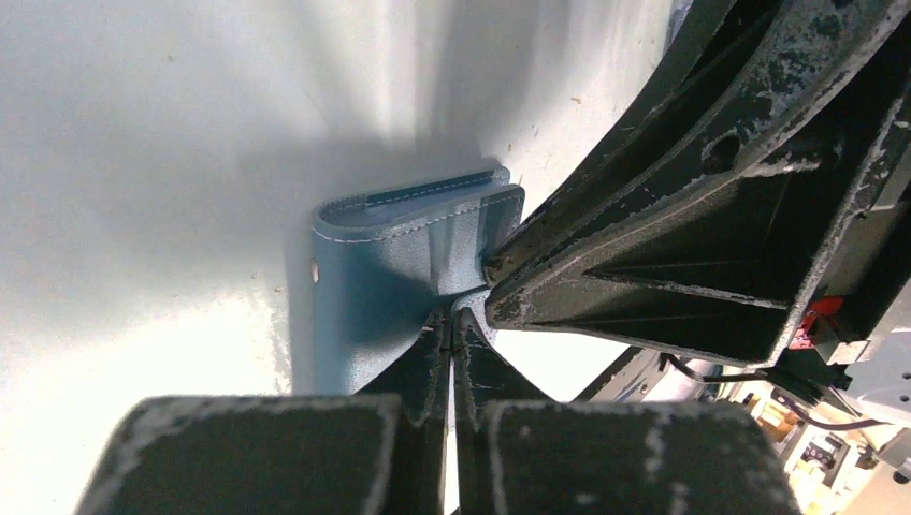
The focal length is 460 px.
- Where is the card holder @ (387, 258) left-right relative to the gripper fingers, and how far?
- 1.7 cm left
